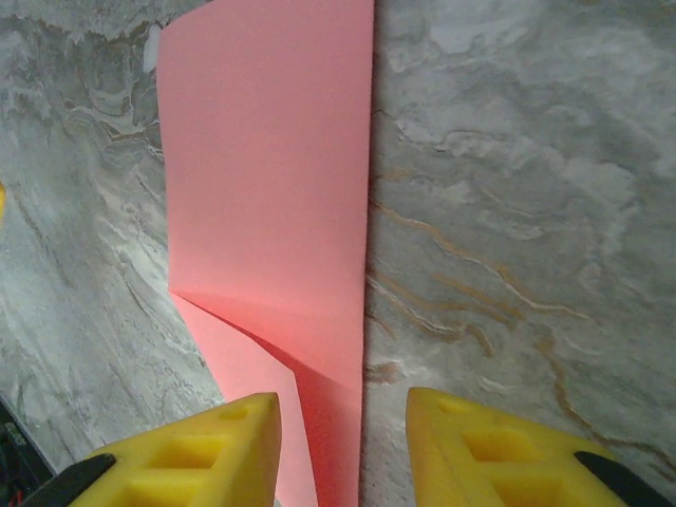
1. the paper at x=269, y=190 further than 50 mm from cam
yes
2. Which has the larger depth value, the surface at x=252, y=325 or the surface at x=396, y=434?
the surface at x=252, y=325
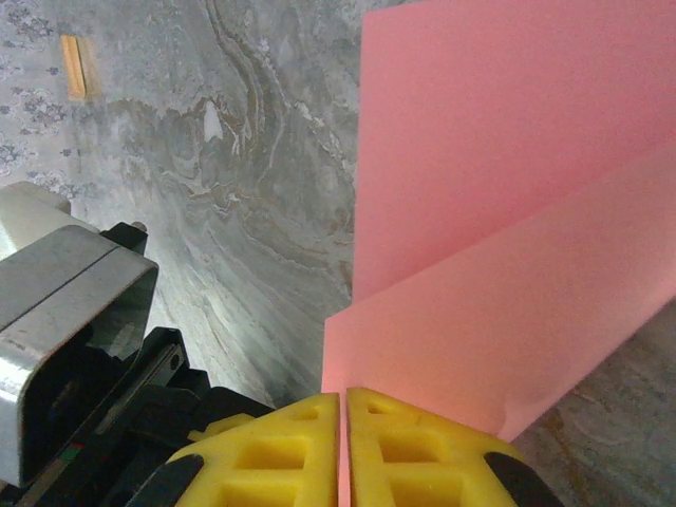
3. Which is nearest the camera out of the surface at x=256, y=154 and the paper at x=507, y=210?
the paper at x=507, y=210
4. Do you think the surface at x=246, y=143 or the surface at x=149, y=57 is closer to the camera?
the surface at x=246, y=143
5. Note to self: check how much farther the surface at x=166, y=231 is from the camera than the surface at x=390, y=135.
177 mm
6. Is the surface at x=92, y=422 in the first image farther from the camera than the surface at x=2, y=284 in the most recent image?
yes
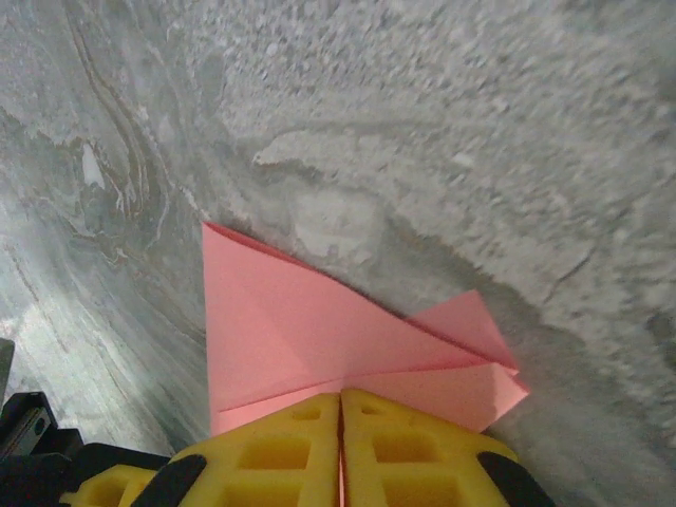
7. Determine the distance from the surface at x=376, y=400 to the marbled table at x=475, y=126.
55 mm
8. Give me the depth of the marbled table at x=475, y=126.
61 mm
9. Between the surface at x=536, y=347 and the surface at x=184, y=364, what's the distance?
127 mm
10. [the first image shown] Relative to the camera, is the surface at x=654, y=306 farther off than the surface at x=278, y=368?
no
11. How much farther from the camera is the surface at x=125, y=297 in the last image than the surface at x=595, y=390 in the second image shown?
105 mm
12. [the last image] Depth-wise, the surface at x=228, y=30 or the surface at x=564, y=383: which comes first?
the surface at x=564, y=383
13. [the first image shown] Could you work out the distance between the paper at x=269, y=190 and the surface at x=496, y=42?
75 mm
